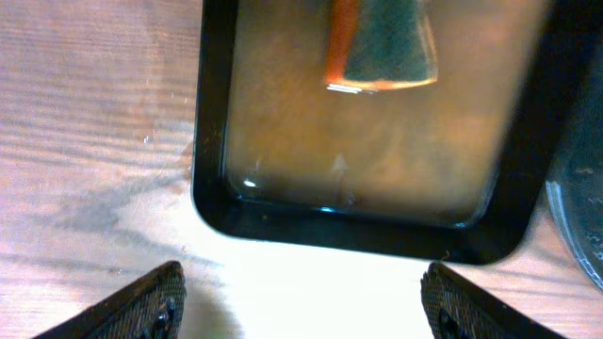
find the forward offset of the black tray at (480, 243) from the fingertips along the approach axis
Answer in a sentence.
Looking down the gripper's axis, the fingertips are behind the black tray at (480, 243) by 8.0 centimeters.

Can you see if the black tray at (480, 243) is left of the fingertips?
No

